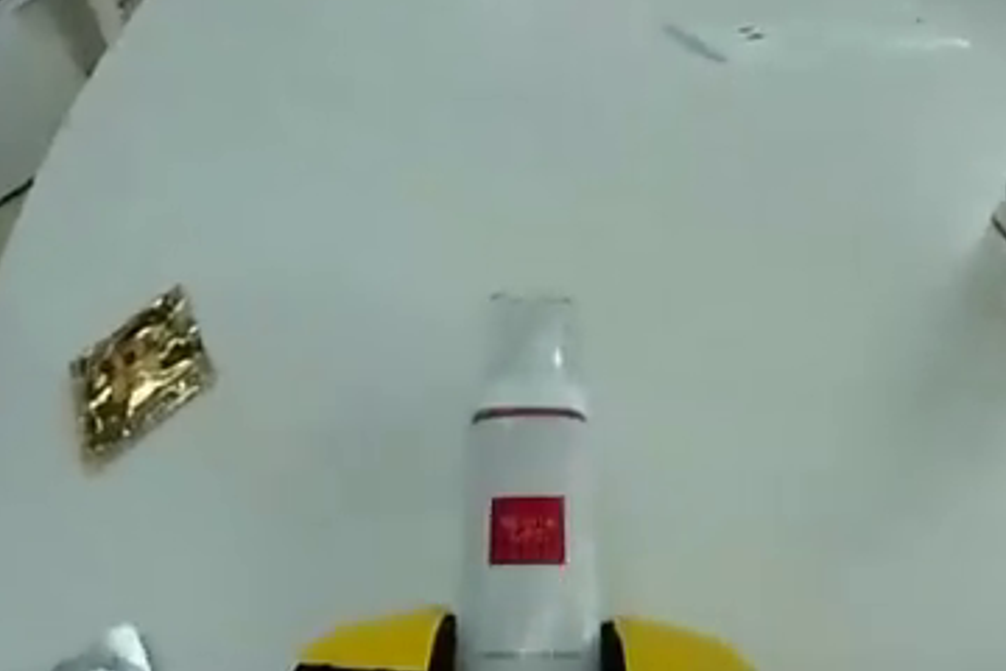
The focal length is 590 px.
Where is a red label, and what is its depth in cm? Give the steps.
Position in the image: (523, 521)
Opposite edges: (490, 529), (563, 529)
Size in pixels = 563 − 490 = 73 px
True size ≈ 1.4 cm
Distance = focal length × true size / size in pixels = 590 × 1.4 / 73 = 11.3 cm
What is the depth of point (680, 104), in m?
0.267
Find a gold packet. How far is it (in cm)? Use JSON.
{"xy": [152, 367], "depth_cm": 19.6}
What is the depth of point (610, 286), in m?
0.203
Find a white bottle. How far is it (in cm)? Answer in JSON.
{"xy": [529, 599], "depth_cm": 10.1}
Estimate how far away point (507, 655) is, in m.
0.094
